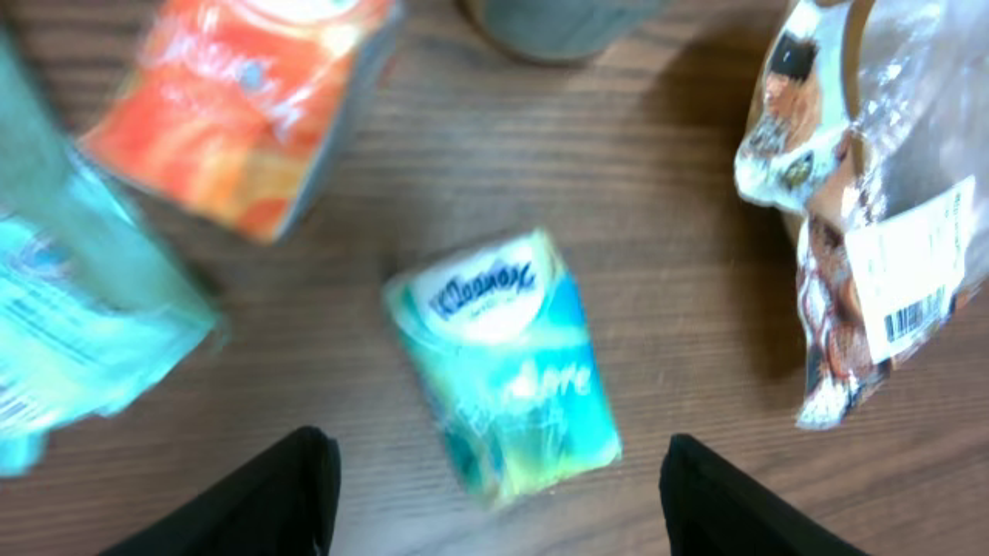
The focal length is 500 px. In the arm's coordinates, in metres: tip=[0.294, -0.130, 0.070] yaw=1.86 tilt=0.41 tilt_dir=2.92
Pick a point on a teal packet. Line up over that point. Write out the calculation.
Teal packet: at (486, 309)
Going straight down, the gripper lands at: (460, 385)
Gap right in the picture ≈ 0.007 m
Gap up in the picture ≈ 0.021 m
Picture right, in the arm's axes = (cos(yaw), sin(yaw)) = (cos(1.86), sin(1.86)) = (-0.285, 0.958)
Picture up, in the arm's axes = (-sin(yaw), cos(yaw)) = (-0.958, -0.285)
Move = gap right × picture right + gap up × picture up = 0.007 × (-0.285, 0.958) + 0.021 × (-0.958, -0.285) = (-0.022, 0.001) m
Goal = tip + move = (0.294, -0.130) + (-0.022, 0.001) = (0.272, -0.129) m
Length of the move = √((-0.022)² + 0.001²) = 0.022 m
Lined up already (within 0.02 m)? 0.022 ≥ 0.02, so no
